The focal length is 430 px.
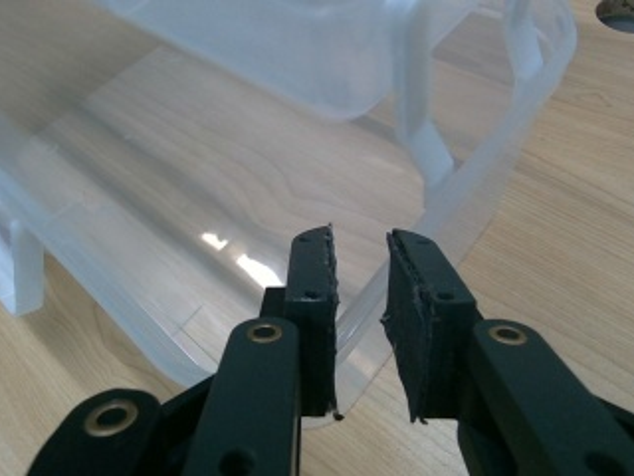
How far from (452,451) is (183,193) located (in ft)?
0.679

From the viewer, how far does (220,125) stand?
0.995 feet

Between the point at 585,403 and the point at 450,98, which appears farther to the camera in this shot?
the point at 450,98

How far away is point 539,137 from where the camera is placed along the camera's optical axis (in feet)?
0.846

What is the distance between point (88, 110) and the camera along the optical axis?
33.5 cm

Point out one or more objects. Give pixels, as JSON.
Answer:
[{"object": "bottom tier", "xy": [456, 213]}]

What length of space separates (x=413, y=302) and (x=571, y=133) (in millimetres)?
233

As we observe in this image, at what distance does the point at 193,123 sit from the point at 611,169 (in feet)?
0.875

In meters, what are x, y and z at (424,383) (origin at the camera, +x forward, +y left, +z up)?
(0.078, -0.020, -0.026)

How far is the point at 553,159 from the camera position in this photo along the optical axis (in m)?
0.248

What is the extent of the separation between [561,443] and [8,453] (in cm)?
24.1

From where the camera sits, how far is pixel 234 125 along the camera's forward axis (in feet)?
0.988

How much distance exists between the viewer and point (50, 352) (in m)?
0.226

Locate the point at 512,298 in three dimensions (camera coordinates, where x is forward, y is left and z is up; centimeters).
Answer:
(20.8, -9.5, -2.9)

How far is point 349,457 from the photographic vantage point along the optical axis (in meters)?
0.180

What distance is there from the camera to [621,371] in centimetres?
18.3

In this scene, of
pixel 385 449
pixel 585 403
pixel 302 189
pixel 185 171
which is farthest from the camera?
pixel 185 171

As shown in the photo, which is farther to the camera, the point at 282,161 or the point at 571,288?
the point at 282,161
